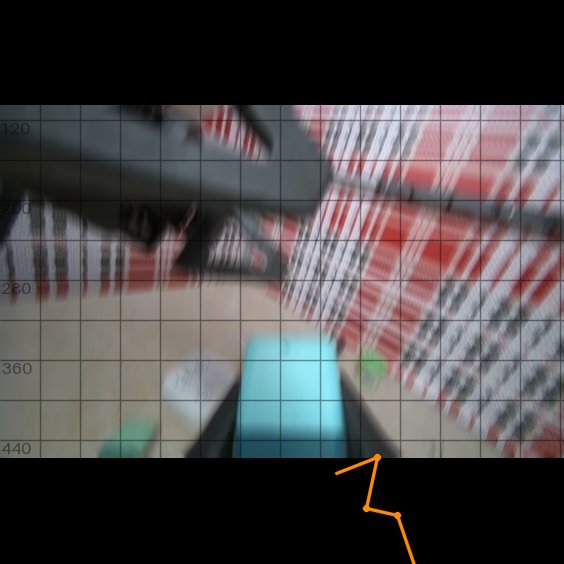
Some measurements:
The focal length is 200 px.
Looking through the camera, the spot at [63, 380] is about 29 cm away.
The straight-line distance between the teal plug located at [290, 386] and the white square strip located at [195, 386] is 30 cm.
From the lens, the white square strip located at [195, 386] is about 31 cm away.
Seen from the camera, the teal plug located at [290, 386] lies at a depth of 8 cm.
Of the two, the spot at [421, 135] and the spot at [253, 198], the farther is the spot at [421, 135].
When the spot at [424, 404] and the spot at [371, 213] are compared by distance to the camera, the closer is the spot at [424, 404].
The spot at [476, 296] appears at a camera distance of 49 cm.
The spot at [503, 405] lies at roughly 47 cm from the camera.
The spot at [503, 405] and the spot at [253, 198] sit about 75 cm from each other.
